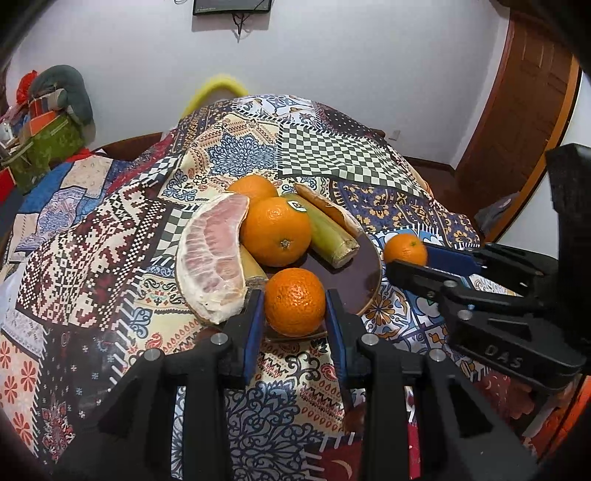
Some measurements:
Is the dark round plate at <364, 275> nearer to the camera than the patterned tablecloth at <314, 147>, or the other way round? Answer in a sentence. In this photo, of the patterned tablecloth at <314, 147> and the dark round plate at <364, 275>, the one closer to the camera is the dark round plate.
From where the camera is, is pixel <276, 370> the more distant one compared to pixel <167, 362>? yes
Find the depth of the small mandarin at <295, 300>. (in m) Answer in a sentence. Relative to the camera, the small mandarin at <295, 300> sits at a depth of 0.106 meters.
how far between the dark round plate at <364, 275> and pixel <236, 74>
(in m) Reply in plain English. Straight-line distance, the dark round plate at <364, 275> to pixel <236, 74>: 1.309 meters.
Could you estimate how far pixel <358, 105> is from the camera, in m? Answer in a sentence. From the look of it, pixel <358, 105> is 1.304 meters from the camera.
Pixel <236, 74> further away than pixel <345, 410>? yes
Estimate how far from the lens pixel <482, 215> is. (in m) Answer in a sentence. Relative to the camera, pixel <482, 215> sits at a depth of 1.289 meters.
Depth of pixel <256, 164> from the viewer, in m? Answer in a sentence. From where the picture was taken, pixel <256, 164> is about 0.345 meters away.
